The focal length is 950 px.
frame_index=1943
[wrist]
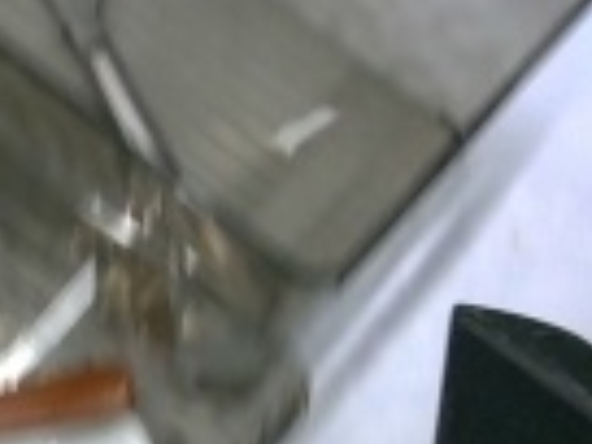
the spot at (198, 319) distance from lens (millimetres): 214
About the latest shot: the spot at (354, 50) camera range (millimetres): 374
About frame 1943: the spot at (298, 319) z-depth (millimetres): 211
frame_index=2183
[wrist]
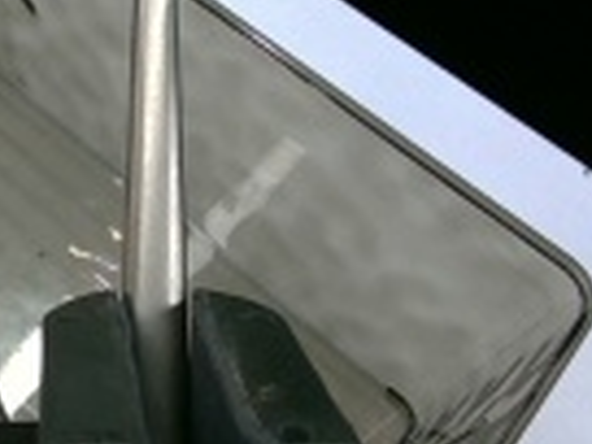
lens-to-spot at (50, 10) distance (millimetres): 271
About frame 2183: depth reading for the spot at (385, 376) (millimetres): 283
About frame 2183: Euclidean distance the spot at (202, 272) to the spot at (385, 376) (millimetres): 61
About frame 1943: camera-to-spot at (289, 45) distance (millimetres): 367
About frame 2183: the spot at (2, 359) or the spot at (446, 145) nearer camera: spot at (2, 359)
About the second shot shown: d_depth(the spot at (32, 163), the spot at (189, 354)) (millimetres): 185
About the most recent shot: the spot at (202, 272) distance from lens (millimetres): 285
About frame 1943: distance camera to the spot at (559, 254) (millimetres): 355
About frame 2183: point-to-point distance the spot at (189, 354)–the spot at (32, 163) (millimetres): 200
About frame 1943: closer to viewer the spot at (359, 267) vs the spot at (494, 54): spot at (359, 267)
